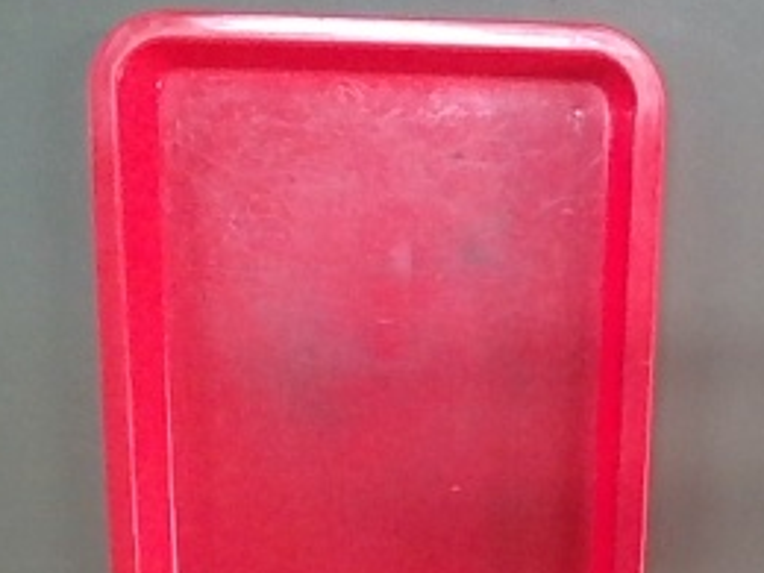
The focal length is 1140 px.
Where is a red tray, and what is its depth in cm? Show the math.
Location: (383, 227)
Opposite edges: (104, 349), (651, 360)
Apparent size = √((651 - 104)² + (360 - 349)²) = 547 px
Actual size ≈ 26.3 cm
Depth = focal length × actual size / apparent size = 1140 × 26.3 / 547 = 54.8 cm
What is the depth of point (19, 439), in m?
0.581
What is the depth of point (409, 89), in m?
0.548
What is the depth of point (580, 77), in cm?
54.5
